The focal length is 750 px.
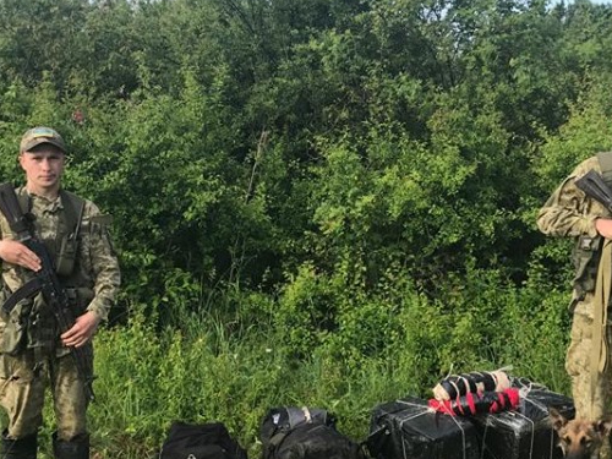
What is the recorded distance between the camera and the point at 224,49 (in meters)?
8.29

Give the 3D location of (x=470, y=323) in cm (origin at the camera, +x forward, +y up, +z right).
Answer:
(572, -73, 127)

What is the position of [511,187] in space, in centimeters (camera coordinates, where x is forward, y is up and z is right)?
(697, 38, 191)

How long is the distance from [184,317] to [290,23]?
12.8 ft

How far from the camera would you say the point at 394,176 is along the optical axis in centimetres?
660

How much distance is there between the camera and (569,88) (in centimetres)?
807

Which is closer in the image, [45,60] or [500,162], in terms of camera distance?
[500,162]

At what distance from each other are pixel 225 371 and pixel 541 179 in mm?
3371

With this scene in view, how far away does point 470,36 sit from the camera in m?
8.35

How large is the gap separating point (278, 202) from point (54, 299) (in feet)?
12.2

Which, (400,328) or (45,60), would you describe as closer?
(400,328)

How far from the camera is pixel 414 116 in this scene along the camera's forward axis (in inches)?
307

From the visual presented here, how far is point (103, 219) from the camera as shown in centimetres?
394

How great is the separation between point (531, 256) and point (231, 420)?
3.23 metres

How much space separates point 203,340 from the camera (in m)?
5.58

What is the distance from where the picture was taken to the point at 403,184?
21.4 ft

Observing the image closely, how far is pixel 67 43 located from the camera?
367 inches

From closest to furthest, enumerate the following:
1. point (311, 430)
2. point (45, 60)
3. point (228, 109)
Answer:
point (311, 430) → point (228, 109) → point (45, 60)

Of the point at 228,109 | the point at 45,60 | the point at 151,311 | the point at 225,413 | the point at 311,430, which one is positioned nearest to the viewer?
the point at 311,430

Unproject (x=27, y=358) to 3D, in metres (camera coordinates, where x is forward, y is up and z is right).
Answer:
(3.69, -0.64, -1.38)

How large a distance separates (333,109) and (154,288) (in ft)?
9.36

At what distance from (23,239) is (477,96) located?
5.20 m

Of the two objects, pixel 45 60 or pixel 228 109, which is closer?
pixel 228 109
